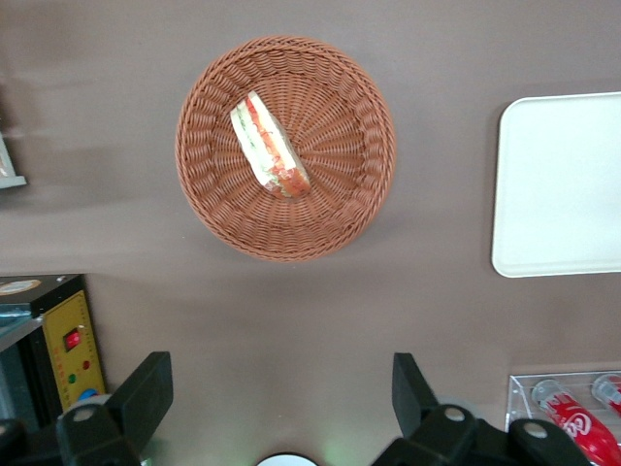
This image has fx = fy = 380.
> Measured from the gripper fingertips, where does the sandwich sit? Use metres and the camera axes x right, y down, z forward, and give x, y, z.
(-0.040, -0.162, 0.284)
